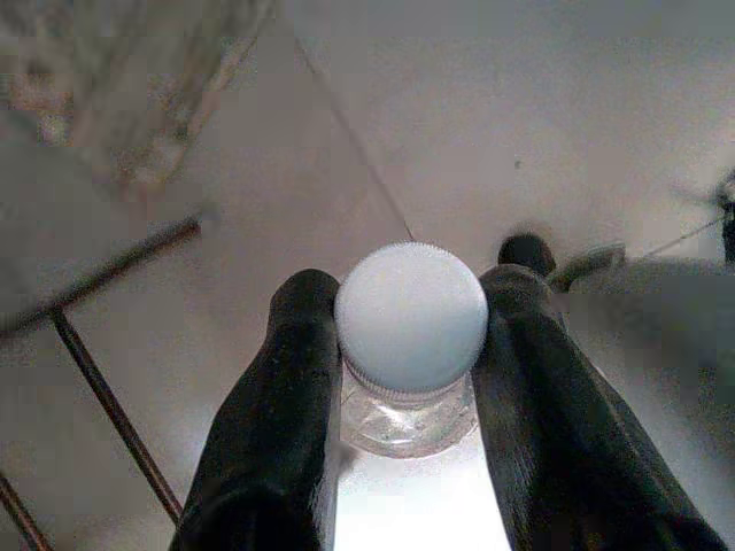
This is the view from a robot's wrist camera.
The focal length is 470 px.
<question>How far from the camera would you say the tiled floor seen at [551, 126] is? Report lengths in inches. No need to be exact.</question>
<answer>21 inches.</answer>
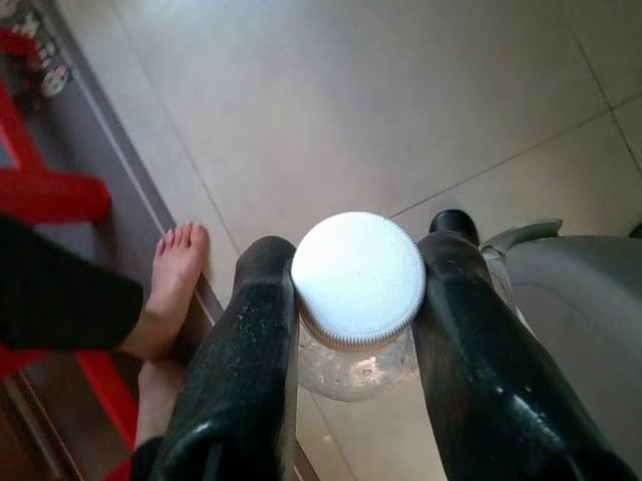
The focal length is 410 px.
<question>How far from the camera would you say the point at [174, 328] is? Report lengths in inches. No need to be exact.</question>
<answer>26 inches.</answer>
